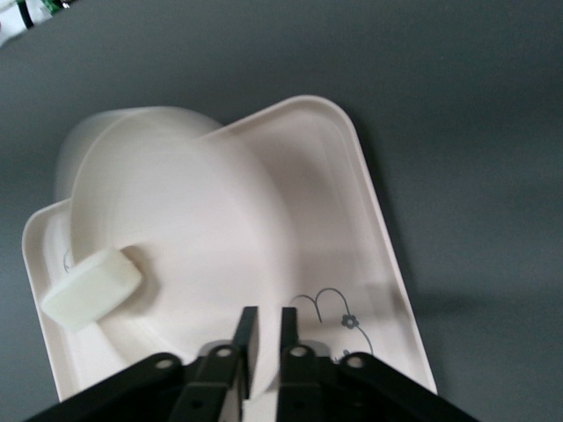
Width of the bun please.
Around 4.3cm, I'd say.
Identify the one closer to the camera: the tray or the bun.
I'd say the tray.
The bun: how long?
About 7.2cm.
